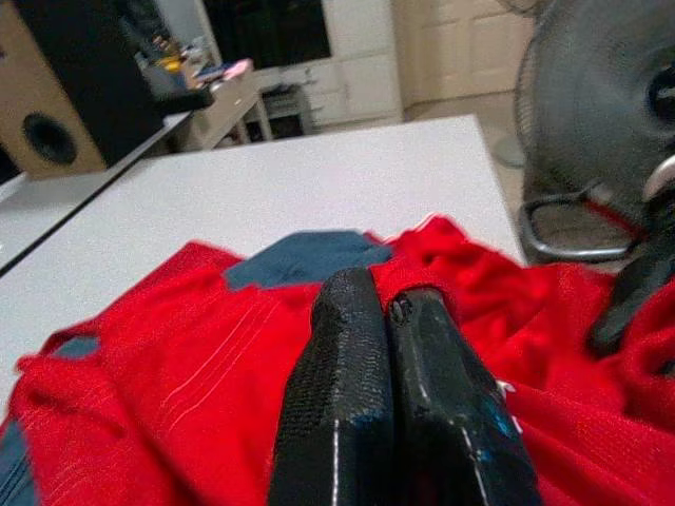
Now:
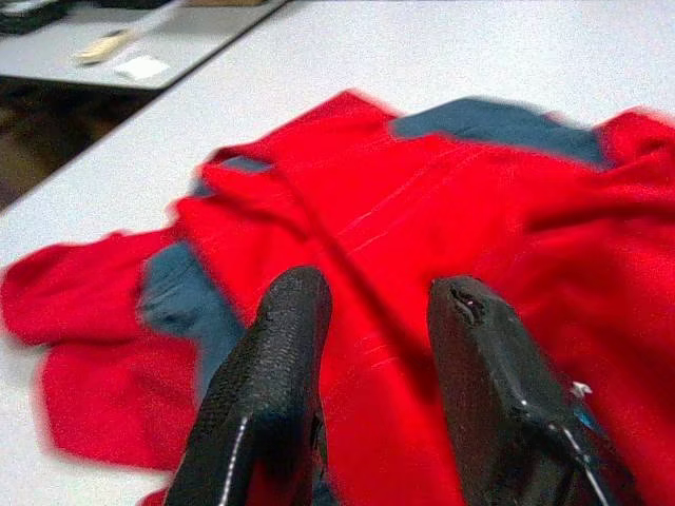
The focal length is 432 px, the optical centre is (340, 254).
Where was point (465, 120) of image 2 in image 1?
[295, 255]
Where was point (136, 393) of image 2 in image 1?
out of view
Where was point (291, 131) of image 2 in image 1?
[124, 302]
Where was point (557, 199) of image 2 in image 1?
hidden
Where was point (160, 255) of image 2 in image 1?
out of view
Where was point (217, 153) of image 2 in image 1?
[49, 341]
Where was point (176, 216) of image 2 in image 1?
out of view
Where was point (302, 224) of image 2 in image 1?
[119, 414]
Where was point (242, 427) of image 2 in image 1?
on the gripper
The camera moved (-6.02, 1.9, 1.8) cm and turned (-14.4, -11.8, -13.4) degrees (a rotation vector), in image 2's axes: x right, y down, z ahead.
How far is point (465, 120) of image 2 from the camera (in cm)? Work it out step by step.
In image 1: (295, 255)
Lens distortion: small
With the camera's turn undone = (295, 255) rotated by (14.4, 11.8, 13.4) degrees = (398, 144)
Disparity in x = 398 − 465 = -67 px
Pixels from centre = 398 − 340 = 58 px
Depth = (focal length × move right − pixels from centre × move ahead) ÷ disparity = (432 × (-6.02) − 58 × 1.8) ÷ (-67) = (-2600.64 − 104.4) ÷ (-67) = -2705.04 ÷ (-67) = 40.4 cm
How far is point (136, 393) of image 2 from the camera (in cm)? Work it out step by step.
In image 1: out of view, so can't triangulate
Depth by eye ≈ 27.8 cm
